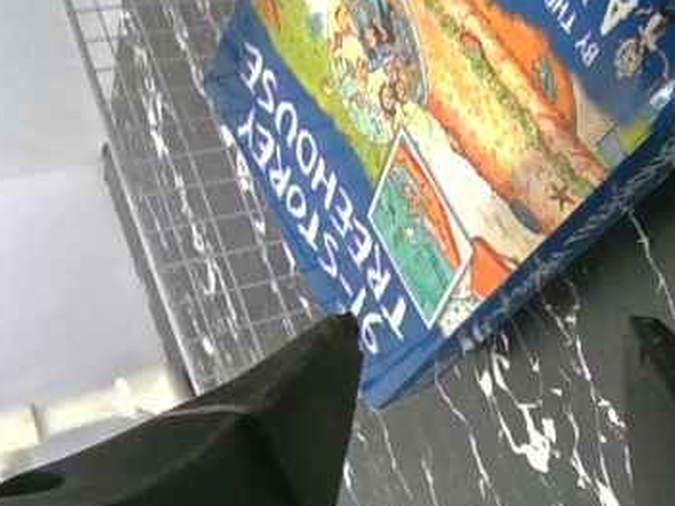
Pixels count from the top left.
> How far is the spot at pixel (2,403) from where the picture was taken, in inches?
31.5 in
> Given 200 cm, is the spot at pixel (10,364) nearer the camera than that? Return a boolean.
True
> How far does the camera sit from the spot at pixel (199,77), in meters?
0.499 m
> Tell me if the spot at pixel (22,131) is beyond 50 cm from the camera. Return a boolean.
True
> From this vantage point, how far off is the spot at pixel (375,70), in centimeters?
20.8 cm
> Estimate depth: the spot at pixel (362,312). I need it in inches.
10.1 in
